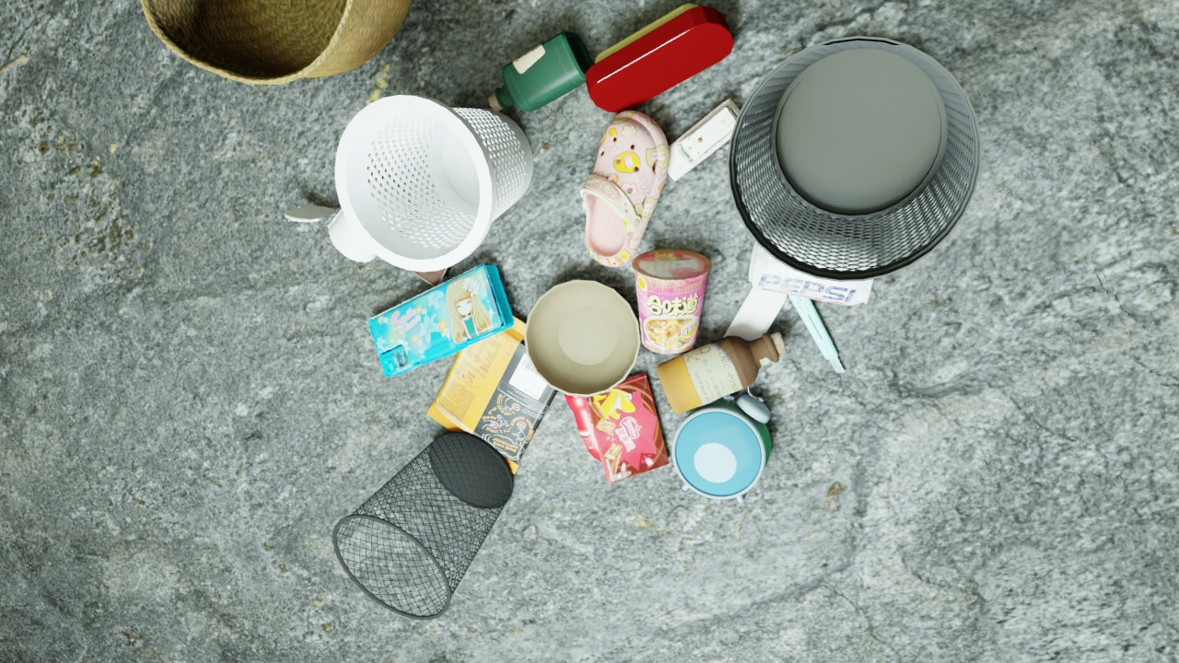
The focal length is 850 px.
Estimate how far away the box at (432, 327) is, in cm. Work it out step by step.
Edge pixels: (375, 348), (505, 290)
Actual span across the line of sight ≈ 19.9 cm
Span in the image = √((505 - 375)² + (348 - 290)²) = 142 px
Distance = focal length × actual span / span in the image = 850 × 19.9 / 142 = 119.1 cm
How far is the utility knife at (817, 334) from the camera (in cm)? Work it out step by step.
Edge pixels: (798, 296), (843, 372)
Actual span across the line of sight ≈ 11.0 cm
Span in the image = √((843 - 798)² + (372 - 296)²) = 88 px
Distance = focal length × actual span / span in the image = 850 × 11.0 / 88 = 106.2 cm
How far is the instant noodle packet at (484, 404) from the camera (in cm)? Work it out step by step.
Edge pixels: (518, 318), (458, 430)
Actual span across the line of sight ≈ 18.1 cm
Span in the image = √((518 - 458)² + (430 - 318)²) = 127 px
Distance = focal length × actual span / span in the image = 850 × 18.1 / 127 = 121.1 cm
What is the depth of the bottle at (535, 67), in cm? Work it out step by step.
Edge pixels: (490, 104), (587, 50)
Actual span across the line of sight ≈ 13.5 cm
Span in the image = √((587 - 490)² + (104 - 50)²) = 111 px
Distance = focal length × actual span / span in the image = 850 × 13.5 / 111 = 103.4 cm
